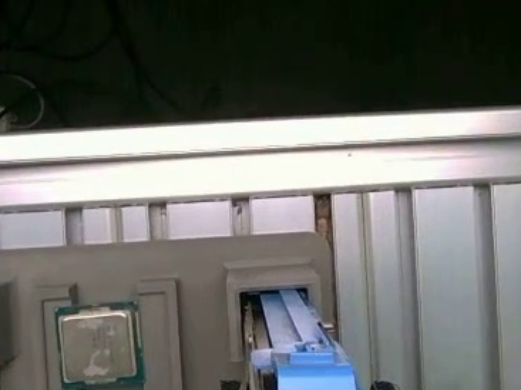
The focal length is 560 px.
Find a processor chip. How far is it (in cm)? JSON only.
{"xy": [98, 336], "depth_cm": 24.9}
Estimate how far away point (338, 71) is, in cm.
109.9
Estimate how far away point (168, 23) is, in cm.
108.6
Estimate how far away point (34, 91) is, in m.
1.082
